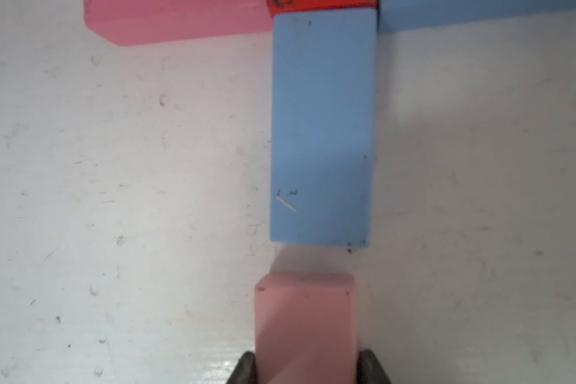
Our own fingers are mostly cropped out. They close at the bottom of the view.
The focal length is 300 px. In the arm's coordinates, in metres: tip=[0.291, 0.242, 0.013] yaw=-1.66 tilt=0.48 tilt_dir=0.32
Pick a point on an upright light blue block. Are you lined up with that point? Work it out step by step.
Upright light blue block: pixel (322, 127)
Where the gripper would land: (309, 367)
Gap right in the image ≈ 0.005 m
Gap up in the image ≈ 0.069 m
Image right, in the arm's axes = (cos(yaw), sin(yaw)) = (cos(-1.66), sin(-1.66)) = (-0.089, -0.996)
Image up, in the arm's axes = (-sin(yaw), cos(yaw)) = (0.996, -0.089)
Move = gap right · image right + gap up · image up = 0.005 · (-0.089, -0.996) + 0.069 · (0.996, -0.089) = (0.068, -0.011) m
Goal = tip + move = (0.291, 0.242) + (0.068, -0.011) = (0.359, 0.231) m
Distance to move = √(0.068² + (-0.011)²) = 0.069 m
Lined up (within 0.02 m)? 0.069 ≥ 0.02, so no
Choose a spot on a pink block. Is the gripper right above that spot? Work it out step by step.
Pink block: pixel (305, 327)
Where the gripper would land: (309, 367)
Gap right in the image ≈ 0.001 m
Gap up in the image ≈ 0.017 m
Image right, in the arm's axes = (cos(yaw), sin(yaw)) = (cos(-1.66), sin(-1.66)) = (-0.089, -0.996)
Image up, in the arm's axes = (-sin(yaw), cos(yaw)) = (0.996, -0.089)
Move = gap right · image right + gap up · image up = 0.001 · (-0.089, -0.996) + 0.017 · (0.996, -0.089) = (0.017, -0.003) m
Goal = tip + move = (0.291, 0.242) + (0.017, -0.003) = (0.308, 0.239) m
Distance to move = √(0.017² + (-0.003)²) = 0.017 m
Lined up (within 0.02 m)? 0.017 < 0.02, so yes
